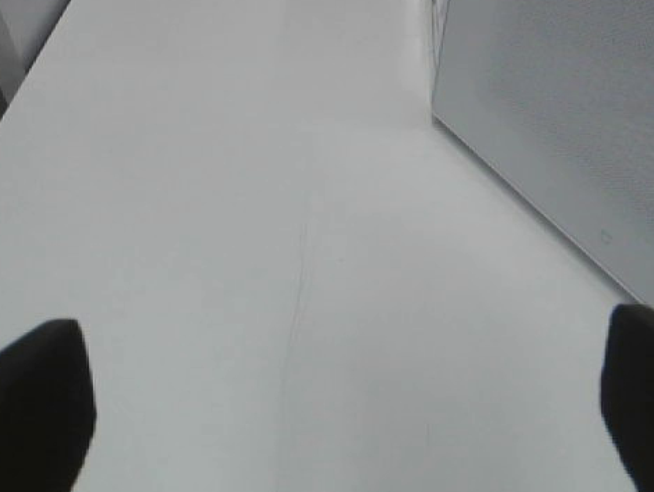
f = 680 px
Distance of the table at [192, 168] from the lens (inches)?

20.5in, roughly.

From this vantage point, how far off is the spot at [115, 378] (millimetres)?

The spot at [115, 378] sits about 416mm away.

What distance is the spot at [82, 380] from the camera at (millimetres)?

Its depth is about 122mm.

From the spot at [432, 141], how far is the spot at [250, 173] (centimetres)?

The distance is about 14.6cm.

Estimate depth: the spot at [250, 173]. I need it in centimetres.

Close to 51.8cm.

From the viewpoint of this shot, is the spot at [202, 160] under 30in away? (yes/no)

yes

